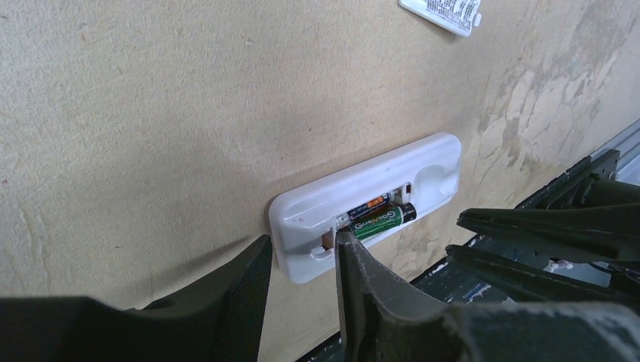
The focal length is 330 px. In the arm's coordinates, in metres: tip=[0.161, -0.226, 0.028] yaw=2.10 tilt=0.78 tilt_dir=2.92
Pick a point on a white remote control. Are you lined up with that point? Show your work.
White remote control: pixel (317, 207)
Where the gripper would land if it went straight down: (304, 234)
Gap right in the picture ≈ 0.007 m
Gap up in the picture ≈ 0.012 m
Picture right, in the arm's axes = (cos(yaw), sin(yaw)) = (cos(2.10), sin(2.10)) = (-0.505, 0.863)
Picture up, in the arm's axes = (-sin(yaw), cos(yaw)) = (-0.863, -0.505)
Move = gap right × picture right + gap up × picture up = 0.007 × (-0.505, 0.863) + 0.012 × (-0.863, -0.505) = (-0.014, 0.000) m
Goal = tip + move = (0.161, -0.226) + (-0.014, 0.000) = (0.147, -0.226) m
Length of the move = √((-0.014)² + 0.000²) = 0.014 m
Lined up (within 0.02 m)? 0.014 < 0.02, so yes
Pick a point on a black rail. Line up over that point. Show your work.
Black rail: pixel (453, 278)
Where the gripper would land if it went straight down: (304, 234)
Gap right in the picture ≈ 0.163 m
Gap up in the picture ≈ -0.095 m
Picture right, in the arm's axes = (cos(yaw), sin(yaw)) = (cos(2.10), sin(2.10)) = (-0.505, 0.863)
Picture up, in the arm's axes = (-sin(yaw), cos(yaw)) = (-0.863, -0.505)
Move = gap right × picture right + gap up × picture up = 0.163 × (-0.505, 0.863) + (-0.095) × (-0.863, -0.505) = (0.000, 0.189) m
Goal = tip + move = (0.161, -0.226) + (0.000, 0.189) = (0.161, -0.037) m
Length of the move = √(0.000² + 0.189²) = 0.189 m
Lined up before the move (within 0.02 m)? 0.189 ≥ 0.02, so no
